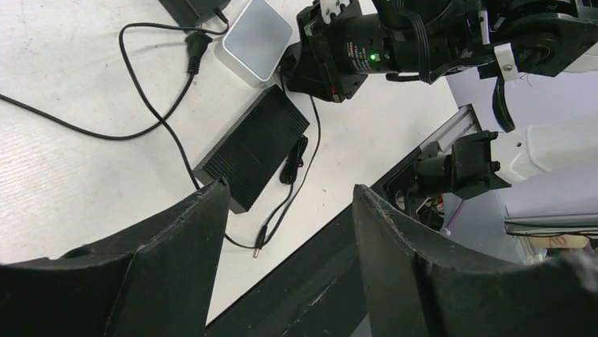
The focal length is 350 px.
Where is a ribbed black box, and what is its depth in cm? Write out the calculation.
Location: (245, 159)
Opposite edges: (231, 127), (277, 168)
Span in pixels = √((277 − 231)² + (168 − 127)²) = 62 px
Real span ≈ 6.7 cm
Distance from the camera = focal length × real span / span in pixels = 350 × 6.7 / 62 = 37.8 cm
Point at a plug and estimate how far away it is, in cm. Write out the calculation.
Location: (198, 41)
Opposite edges: (188, 64), (202, 32)
Span in pixels = √((202 − 188)² + (64 − 32)²) = 35 px
Real span ≈ 3.8 cm
Distance from the camera = focal length × real span / span in pixels = 350 × 3.8 / 35 = 38.0 cm
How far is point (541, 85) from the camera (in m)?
0.692
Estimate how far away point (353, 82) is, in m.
0.363
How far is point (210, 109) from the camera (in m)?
0.378
